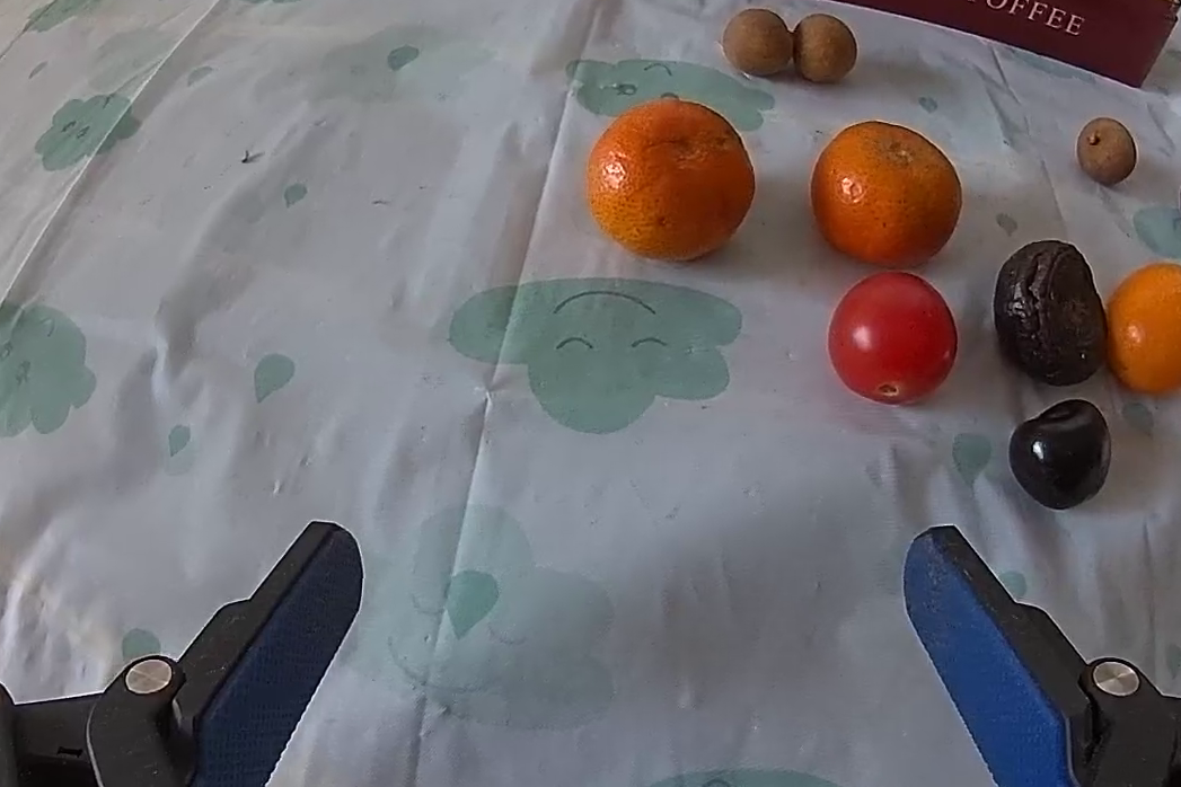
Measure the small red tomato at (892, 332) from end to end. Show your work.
True size ~ 3.0 cm
Edges: (892, 272), (892, 403)
Size in pixels = 403 - 272 = 131 px
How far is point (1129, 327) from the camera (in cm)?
15.4
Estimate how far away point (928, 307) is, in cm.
14.7
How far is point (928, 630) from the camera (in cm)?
10.4
